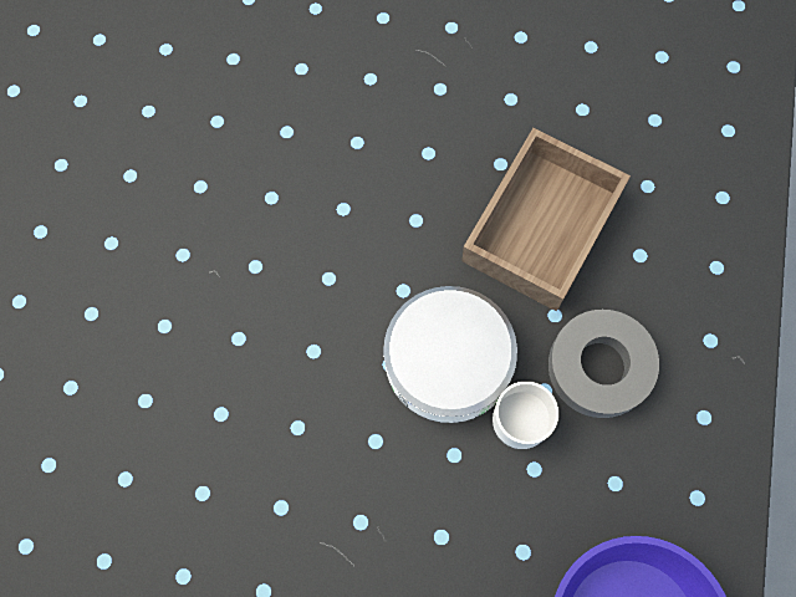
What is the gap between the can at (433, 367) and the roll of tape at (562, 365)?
2.4 cm.

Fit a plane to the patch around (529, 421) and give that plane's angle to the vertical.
90°.

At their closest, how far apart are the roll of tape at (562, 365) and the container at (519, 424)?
1.1 cm.

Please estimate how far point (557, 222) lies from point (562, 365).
10.5 cm.

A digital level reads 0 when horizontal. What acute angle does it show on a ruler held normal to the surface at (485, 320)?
90°.

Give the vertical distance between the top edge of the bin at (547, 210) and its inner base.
2.6 cm.

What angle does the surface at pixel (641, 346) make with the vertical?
90°.

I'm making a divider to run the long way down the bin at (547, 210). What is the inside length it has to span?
9.0 cm.

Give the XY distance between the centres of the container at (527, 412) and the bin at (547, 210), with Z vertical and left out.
13.6 cm.

